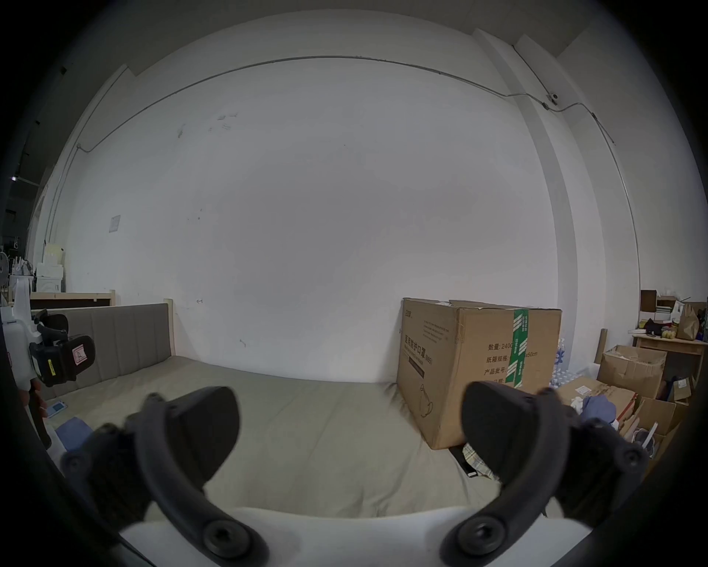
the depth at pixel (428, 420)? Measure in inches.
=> 24.3in.
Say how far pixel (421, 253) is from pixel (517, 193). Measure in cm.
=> roughly 101.9cm
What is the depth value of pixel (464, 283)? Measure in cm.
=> 116.4cm or so.
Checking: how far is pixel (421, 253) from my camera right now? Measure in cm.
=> About 115.8cm from the camera.
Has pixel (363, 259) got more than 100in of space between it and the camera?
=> nope
